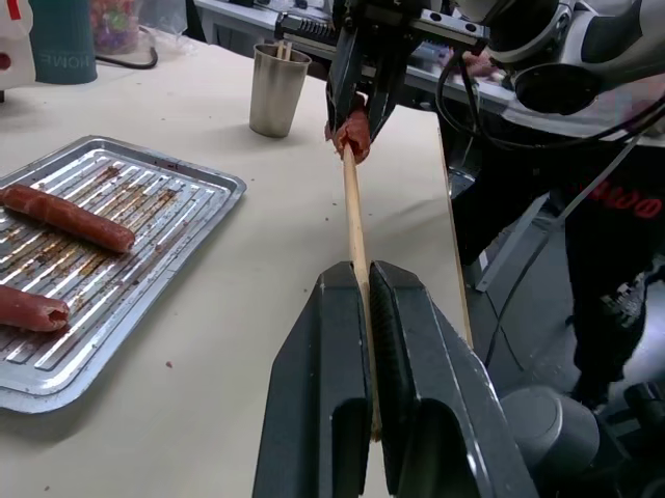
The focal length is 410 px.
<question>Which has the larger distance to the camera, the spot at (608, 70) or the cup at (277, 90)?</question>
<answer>The cup at (277, 90)</answer>
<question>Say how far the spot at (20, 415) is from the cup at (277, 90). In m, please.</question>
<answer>0.367 m</answer>
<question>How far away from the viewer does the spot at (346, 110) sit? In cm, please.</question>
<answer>19.8 cm</answer>
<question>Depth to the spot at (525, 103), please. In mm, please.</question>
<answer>330 mm</answer>
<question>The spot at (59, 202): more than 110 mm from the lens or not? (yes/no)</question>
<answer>Yes</answer>
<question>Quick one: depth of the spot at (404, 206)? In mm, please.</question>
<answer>405 mm</answer>
